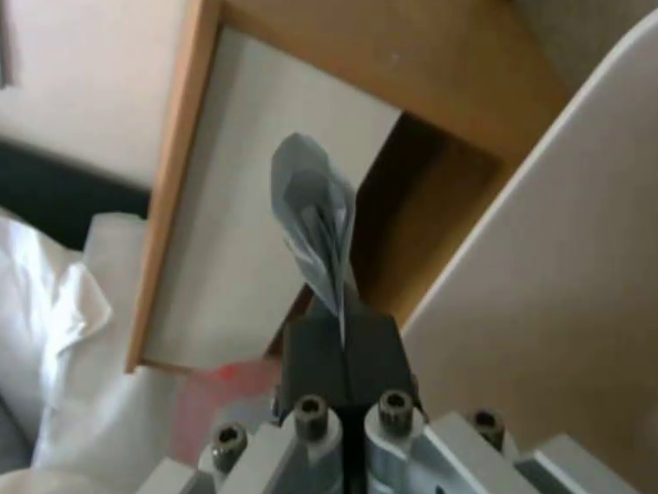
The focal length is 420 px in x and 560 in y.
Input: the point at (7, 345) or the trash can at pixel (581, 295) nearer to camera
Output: trash can at pixel (581, 295)
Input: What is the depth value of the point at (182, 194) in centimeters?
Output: 35.3
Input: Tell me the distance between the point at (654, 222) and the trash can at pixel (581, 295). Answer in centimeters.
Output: 5.0
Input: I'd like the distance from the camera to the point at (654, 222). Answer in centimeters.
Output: 24.2
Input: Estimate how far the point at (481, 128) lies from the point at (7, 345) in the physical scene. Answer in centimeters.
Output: 68.8
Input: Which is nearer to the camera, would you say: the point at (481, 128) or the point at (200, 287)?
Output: point at (481, 128)
